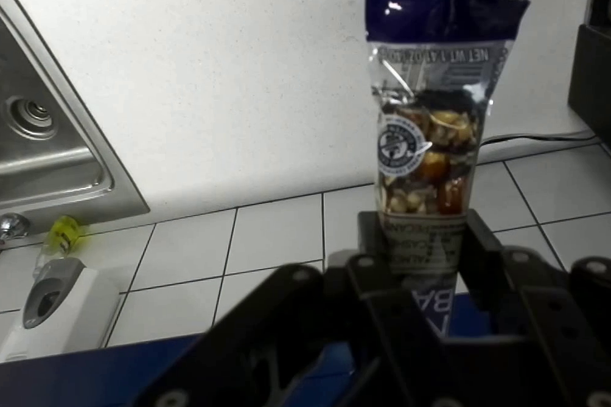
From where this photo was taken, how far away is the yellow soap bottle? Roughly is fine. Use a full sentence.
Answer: The estimated depth of the yellow soap bottle from the camera is 101 cm.
